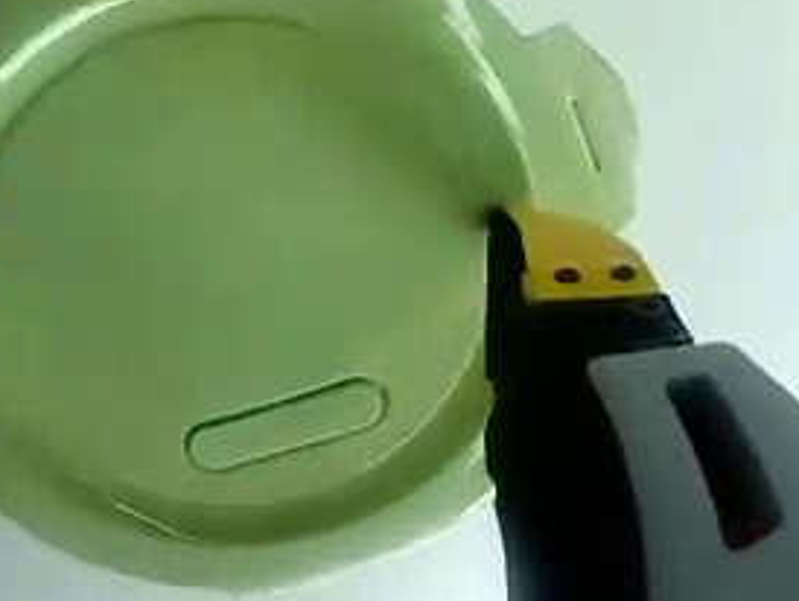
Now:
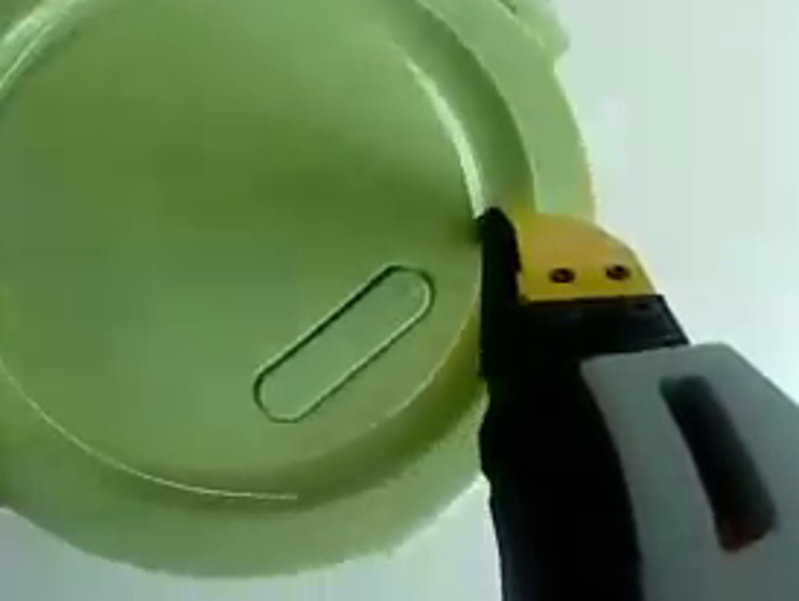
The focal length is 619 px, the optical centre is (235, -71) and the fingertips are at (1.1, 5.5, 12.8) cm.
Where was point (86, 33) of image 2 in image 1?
[116, 47]
